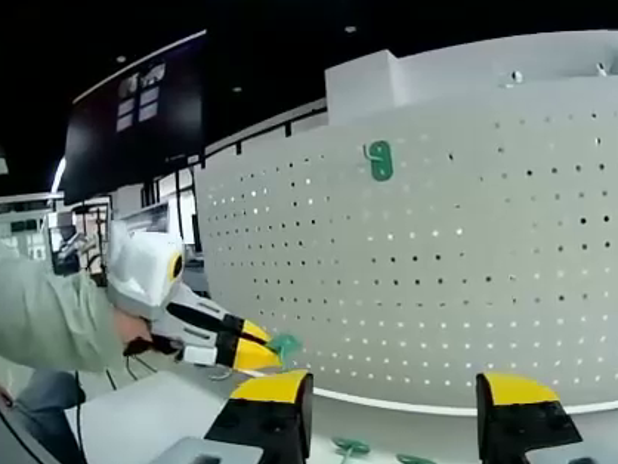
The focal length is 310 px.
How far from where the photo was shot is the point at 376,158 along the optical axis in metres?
0.331

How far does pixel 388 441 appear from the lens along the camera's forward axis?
29.2 cm

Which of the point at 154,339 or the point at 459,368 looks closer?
the point at 154,339

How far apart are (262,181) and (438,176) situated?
24.6 centimetres

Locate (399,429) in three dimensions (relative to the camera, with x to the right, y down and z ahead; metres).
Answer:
(0.094, 0.237, 0.309)

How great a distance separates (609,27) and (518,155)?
311.6 centimetres

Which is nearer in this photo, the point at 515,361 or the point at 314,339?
the point at 515,361

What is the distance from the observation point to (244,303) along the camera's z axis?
19.70 inches

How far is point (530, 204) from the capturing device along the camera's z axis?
0.240 metres

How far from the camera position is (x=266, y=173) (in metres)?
0.434

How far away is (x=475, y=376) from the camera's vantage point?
28.9 centimetres

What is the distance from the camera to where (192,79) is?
656 millimetres

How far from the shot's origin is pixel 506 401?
0.065 metres

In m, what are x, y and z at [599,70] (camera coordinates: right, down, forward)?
(1.918, -1.179, 1.239)

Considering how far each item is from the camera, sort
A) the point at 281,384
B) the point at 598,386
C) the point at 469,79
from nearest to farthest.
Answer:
the point at 281,384, the point at 598,386, the point at 469,79

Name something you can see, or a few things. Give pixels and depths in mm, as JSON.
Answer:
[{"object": "pegboard", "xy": [490, 265], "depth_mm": 270}, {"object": "green hook", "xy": [284, 343], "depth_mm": 296}, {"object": "mounted hook", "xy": [379, 163], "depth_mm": 330}]

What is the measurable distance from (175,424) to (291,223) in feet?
1.141
